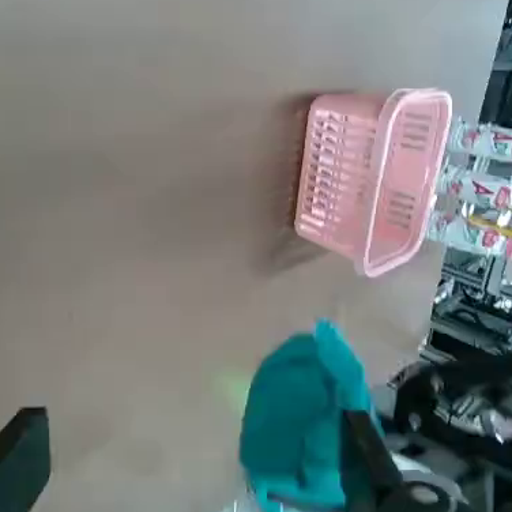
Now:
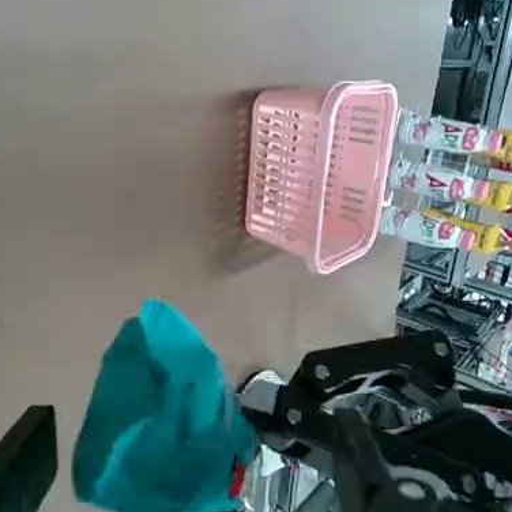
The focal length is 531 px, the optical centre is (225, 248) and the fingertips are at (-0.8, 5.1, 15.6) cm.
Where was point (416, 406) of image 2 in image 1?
out of view
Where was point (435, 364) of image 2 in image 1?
out of view
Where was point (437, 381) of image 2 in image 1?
out of view
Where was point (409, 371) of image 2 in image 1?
[511, 385]
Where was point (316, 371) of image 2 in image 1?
[431, 380]
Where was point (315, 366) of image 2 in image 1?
[430, 377]
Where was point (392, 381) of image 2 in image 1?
[493, 394]
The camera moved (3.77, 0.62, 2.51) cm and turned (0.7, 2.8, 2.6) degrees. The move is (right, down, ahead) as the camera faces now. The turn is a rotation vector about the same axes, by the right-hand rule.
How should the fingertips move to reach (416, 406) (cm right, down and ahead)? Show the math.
Match in image 1: out of view, so can't triangulate
Estimated depth ≈ 19.5 cm
Right of the camera = (x - centre x) × depth / focal length = (416 - 225) × 19.5 / 531 = 7.0 cm
Down from the camera = (y - centre y) × depth / focal length = (406 - 248) × 19.5 / 531 = 5.8 cm
From the fingertips = (right, down, depth) - fingertips = (7.0, 5.8, 19.5) - (-0.8, 5.1, 15.6) = (7.8, 0.7, 3.9) cm
Is that point where the fingertips would close? no
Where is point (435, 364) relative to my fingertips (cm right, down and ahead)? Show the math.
Match in image 1: out of view, so can't triangulate
Estimated depth ≈ 19.8 cm
Right of the camera = (x - centre x) × depth / focal length = (435 - 225) × 19.8 / 531 = 7.8 cm
Down from the camera = (y - centre y) × depth / focal length = (364 - 248) × 19.8 / 531 = 4.3 cm
From the fingertips = (right, down, depth) - fingertips = (7.8, 4.3, 19.8) - (-0.8, 5.1, 15.6) = (8.6, -0.8, 4.2) cm
Is that point where the fingertips would close? no
